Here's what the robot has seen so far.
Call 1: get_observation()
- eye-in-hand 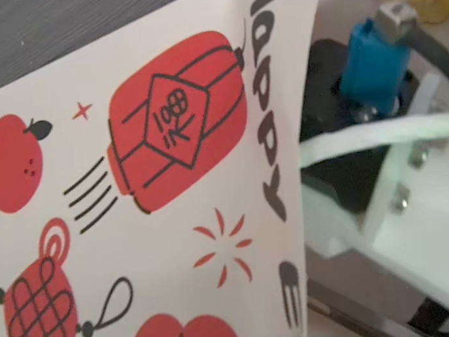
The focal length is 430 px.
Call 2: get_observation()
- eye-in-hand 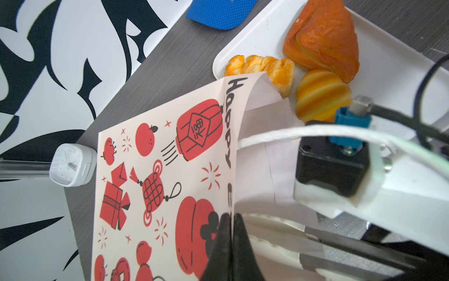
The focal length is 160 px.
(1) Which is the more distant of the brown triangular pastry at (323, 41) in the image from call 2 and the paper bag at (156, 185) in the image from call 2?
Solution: brown triangular pastry
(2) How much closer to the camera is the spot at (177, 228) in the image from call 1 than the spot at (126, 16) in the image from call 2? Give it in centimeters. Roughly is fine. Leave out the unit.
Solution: 21
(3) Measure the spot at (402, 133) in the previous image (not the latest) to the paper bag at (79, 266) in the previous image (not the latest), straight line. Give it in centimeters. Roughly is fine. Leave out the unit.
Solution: 13
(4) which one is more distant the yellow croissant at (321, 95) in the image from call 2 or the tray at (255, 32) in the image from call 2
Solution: tray
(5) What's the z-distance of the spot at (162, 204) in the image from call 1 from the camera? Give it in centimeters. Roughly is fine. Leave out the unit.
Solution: 16
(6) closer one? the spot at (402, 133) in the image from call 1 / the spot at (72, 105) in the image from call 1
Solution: spot at (402, 133) in the image from call 1
